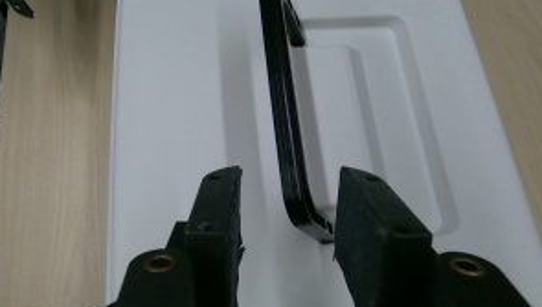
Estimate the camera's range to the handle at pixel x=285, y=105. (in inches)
5.8
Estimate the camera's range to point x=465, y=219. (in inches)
6.7
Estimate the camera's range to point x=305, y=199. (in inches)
4.9
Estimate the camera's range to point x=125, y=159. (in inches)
6.9
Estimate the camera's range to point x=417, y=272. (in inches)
2.9
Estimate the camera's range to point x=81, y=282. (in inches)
11.0
